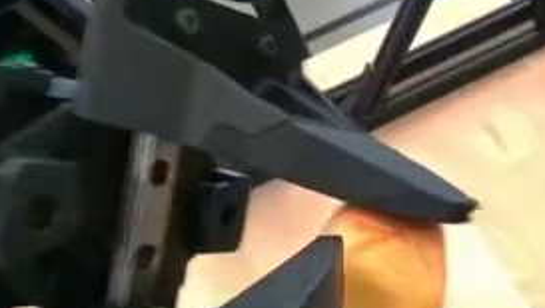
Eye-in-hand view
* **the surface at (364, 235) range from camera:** 112 mm
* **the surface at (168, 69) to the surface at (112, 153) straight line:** 35 mm
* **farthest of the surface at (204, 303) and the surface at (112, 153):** the surface at (204, 303)
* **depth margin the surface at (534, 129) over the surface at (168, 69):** 434 mm
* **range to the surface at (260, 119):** 124 mm
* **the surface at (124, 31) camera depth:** 132 mm
